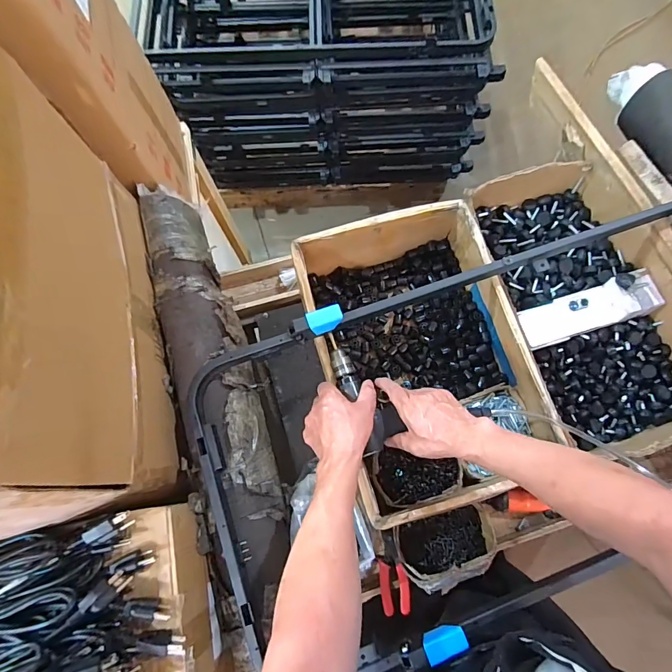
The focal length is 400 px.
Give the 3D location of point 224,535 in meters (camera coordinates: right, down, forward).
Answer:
(-0.151, 0.281, 0.558)

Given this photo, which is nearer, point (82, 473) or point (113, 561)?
point (82, 473)

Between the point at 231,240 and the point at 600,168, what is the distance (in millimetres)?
1074

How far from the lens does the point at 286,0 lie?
1.540 metres

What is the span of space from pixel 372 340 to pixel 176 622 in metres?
0.565

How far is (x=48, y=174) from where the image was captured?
1.755 feet

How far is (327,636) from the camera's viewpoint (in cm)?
37.0

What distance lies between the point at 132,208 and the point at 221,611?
66.7 cm

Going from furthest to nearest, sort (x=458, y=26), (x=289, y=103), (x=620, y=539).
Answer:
(x=458, y=26)
(x=289, y=103)
(x=620, y=539)

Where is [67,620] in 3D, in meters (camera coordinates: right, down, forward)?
(-0.302, 0.329, 0.470)

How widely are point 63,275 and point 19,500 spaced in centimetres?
24.5

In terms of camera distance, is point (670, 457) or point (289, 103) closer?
point (670, 457)

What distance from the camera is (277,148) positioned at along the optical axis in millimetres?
1532

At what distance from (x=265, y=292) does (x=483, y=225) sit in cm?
51.0

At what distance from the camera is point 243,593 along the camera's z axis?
0.530 metres

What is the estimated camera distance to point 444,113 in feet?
4.442

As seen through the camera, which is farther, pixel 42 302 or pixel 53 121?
pixel 53 121

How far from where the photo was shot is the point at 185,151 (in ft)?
3.514

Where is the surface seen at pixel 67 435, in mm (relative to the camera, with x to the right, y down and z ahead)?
(-277, 108, 448)

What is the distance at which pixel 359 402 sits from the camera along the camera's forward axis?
1.879 feet

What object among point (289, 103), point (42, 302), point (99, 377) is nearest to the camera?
point (42, 302)

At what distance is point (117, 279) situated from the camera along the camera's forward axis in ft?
2.011

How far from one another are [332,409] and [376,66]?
44.70 inches
